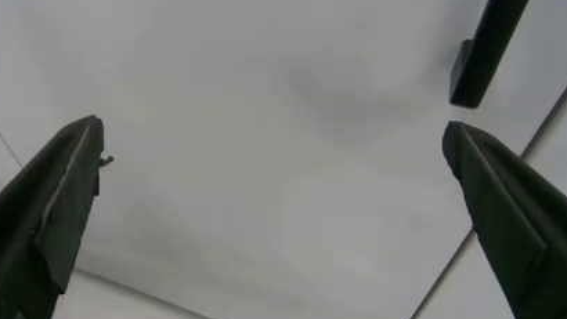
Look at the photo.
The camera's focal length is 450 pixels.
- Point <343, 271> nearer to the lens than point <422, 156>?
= No.
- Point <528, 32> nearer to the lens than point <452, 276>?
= Yes.
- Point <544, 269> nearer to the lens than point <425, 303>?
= Yes.
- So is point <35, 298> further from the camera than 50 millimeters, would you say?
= Yes.
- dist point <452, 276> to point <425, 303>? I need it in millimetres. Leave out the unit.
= 53
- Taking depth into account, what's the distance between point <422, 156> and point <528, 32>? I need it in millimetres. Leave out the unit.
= 82
